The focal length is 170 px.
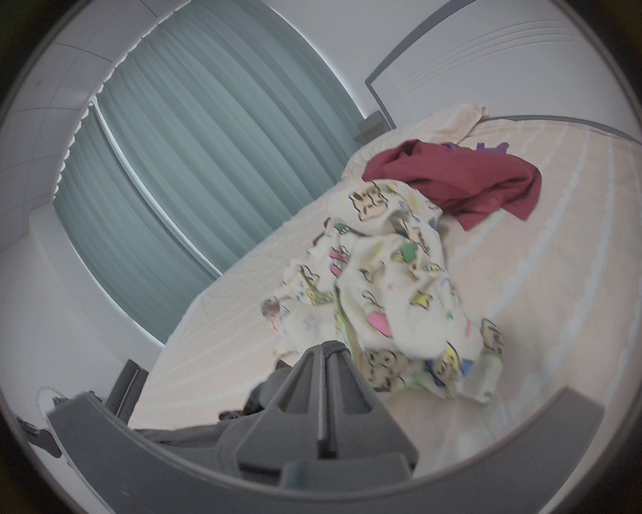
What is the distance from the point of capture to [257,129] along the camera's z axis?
105.4 cm

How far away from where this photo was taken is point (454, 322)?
99 mm

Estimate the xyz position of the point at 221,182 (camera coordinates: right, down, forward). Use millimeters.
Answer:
(-759, -575, 1161)

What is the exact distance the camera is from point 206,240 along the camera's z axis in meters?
1.316

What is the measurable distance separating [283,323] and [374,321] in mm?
141

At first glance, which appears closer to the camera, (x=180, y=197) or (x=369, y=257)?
(x=369, y=257)

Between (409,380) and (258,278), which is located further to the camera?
(258,278)

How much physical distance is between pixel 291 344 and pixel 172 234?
5.343ft

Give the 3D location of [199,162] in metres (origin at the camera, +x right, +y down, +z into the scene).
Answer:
(-0.930, -0.725, 1.061)

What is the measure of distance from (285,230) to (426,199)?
0.753 metres

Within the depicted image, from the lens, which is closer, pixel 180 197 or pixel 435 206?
pixel 435 206

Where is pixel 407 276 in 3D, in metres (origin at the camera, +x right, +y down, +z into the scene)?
(0.074, 0.016, 0.136)

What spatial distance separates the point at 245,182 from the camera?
119.9 centimetres

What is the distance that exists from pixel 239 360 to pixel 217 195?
4.281 feet

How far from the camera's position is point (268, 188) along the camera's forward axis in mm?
1254

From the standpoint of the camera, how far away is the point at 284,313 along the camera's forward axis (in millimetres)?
237

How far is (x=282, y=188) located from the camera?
1.273 m

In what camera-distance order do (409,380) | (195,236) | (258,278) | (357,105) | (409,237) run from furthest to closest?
(195,236) → (357,105) → (258,278) → (409,237) → (409,380)

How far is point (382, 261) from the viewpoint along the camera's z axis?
16.8cm

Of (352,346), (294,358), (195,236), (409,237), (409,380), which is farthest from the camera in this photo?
(195,236)

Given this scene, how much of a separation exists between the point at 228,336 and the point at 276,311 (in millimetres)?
255

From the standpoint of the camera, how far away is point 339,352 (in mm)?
84

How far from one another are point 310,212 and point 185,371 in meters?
0.817
